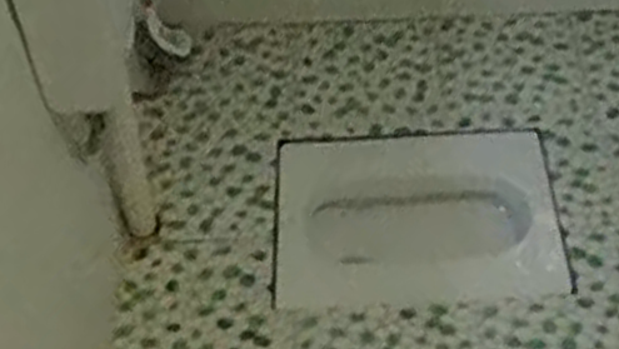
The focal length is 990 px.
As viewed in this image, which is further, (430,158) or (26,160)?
(430,158)

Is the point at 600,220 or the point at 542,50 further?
the point at 542,50

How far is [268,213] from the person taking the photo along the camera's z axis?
185.5 cm

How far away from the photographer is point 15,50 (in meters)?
1.365

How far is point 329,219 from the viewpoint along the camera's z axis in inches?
73.30

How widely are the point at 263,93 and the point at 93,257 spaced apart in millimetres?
558

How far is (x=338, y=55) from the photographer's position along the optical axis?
2.130 metres

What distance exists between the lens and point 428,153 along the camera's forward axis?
6.372ft

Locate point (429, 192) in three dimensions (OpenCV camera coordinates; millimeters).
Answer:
(230, 33, 1890)

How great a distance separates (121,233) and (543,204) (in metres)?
0.763

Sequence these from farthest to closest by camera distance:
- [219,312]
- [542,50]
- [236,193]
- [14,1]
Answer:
[542,50], [236,193], [219,312], [14,1]

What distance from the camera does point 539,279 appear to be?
1.722m

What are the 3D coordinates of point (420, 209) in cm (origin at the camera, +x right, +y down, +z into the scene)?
(21.1, 6.6, 187.1)

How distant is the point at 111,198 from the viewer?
1.708 m

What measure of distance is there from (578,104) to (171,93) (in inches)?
32.65

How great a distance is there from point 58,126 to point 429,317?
25.98 inches

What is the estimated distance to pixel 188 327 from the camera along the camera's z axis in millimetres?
1664

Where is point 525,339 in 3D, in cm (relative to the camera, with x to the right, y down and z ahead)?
(35.5, 27.1, 159.7)

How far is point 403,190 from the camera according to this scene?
1.900 meters

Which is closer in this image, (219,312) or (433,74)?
(219,312)

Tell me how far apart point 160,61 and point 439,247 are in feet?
2.317

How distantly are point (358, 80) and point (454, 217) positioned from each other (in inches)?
15.40

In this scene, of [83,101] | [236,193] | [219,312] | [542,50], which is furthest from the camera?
[542,50]
